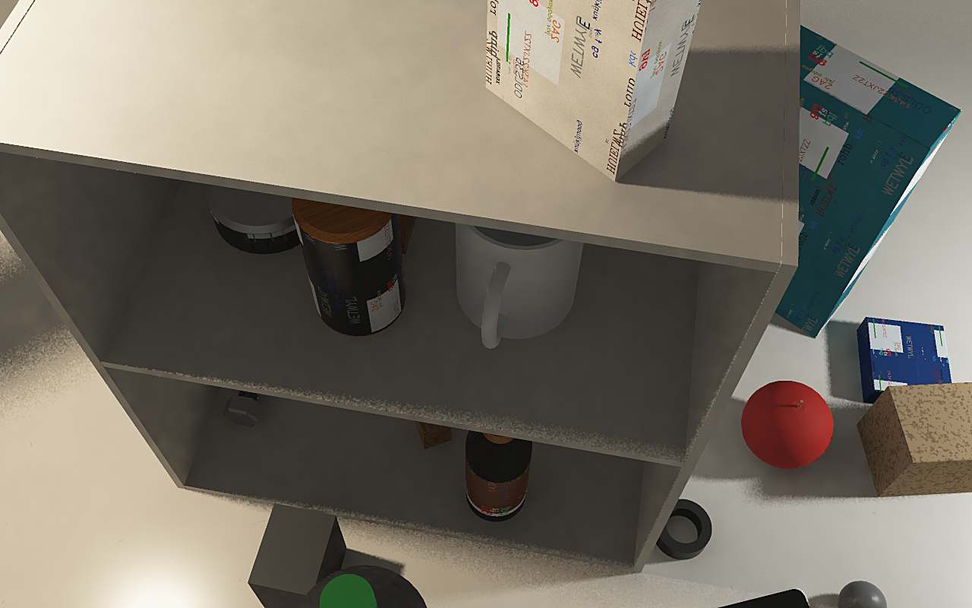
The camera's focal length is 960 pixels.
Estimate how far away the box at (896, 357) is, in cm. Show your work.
Physical size ≈ 8.3 cm
Opposite edges: (860, 361), (947, 353)
Apparent size = √((947 − 860)² + (361 − 353)²) = 87 px
Depth = focal length × physical size ÷ apparent size = 960 × 8.3 ÷ 87 = 91.6 cm
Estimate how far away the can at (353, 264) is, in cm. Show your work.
Physical size ≈ 6.3 cm
Opposite edges: (307, 269), (401, 259)
Apparent size = √((401 − 307)² + (269 − 259)²) = 95 px
Depth = focal length × physical size ÷ apparent size = 960 × 6.3 ÷ 95 = 63.7 cm
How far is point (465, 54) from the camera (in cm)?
51.4
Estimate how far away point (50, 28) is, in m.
0.52
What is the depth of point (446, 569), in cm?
84.5
